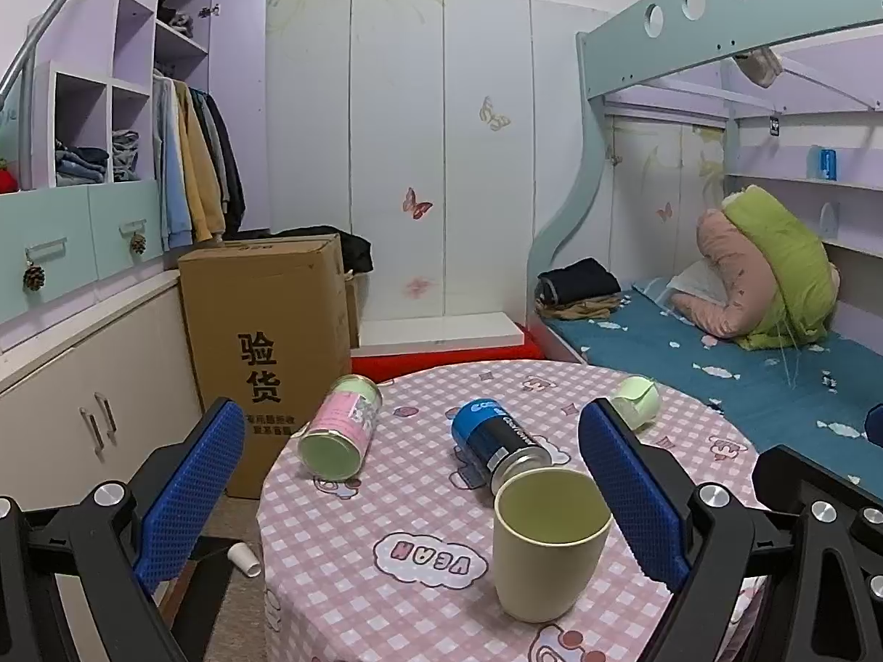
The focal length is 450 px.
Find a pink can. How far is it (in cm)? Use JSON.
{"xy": [336, 438], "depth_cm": 42.3}
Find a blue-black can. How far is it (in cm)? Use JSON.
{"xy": [489, 438], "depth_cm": 41.0}
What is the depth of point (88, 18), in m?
0.849
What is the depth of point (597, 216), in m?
1.935
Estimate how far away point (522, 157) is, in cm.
186.3
